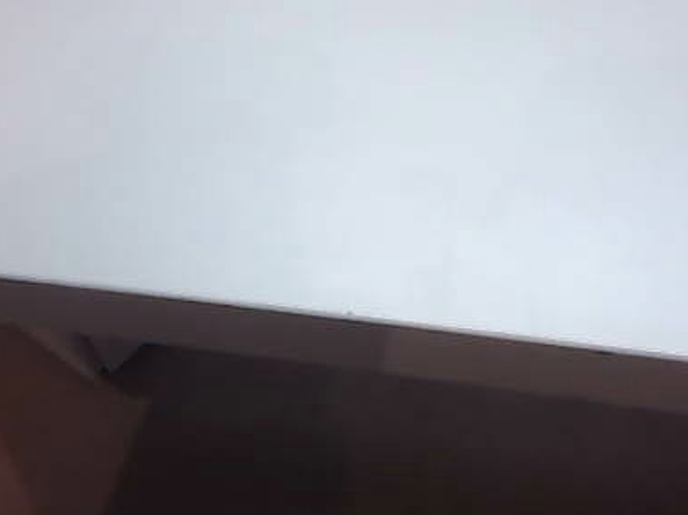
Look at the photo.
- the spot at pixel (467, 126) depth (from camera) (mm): 242
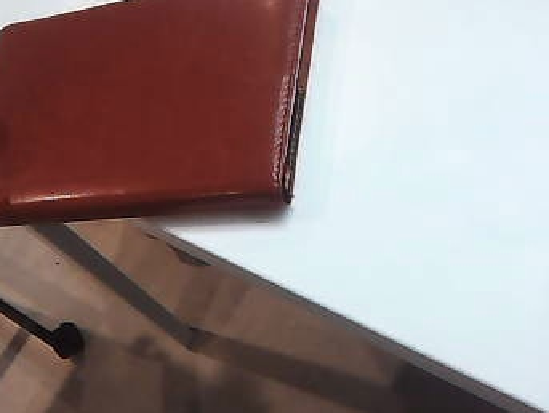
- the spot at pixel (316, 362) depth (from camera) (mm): 1123
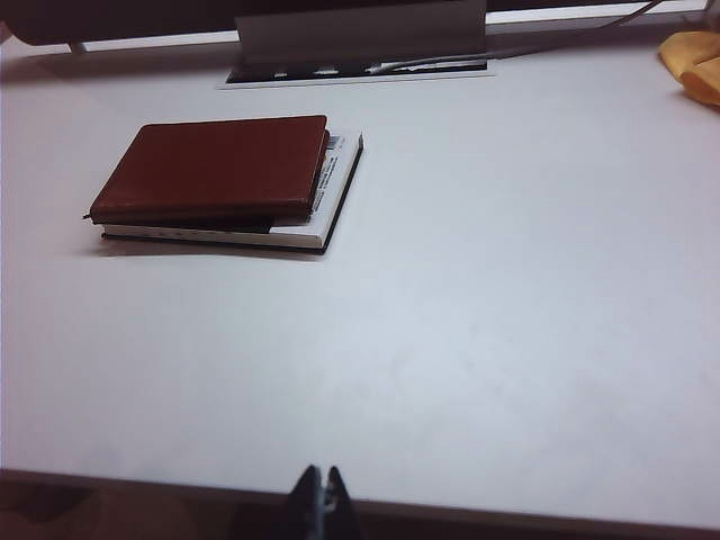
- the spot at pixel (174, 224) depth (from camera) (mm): 506
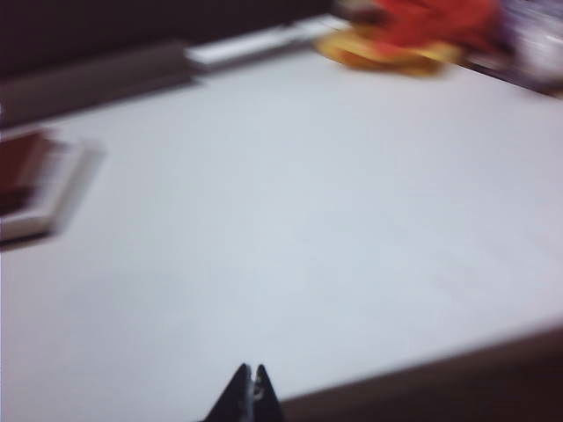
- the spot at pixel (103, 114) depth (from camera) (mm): 623
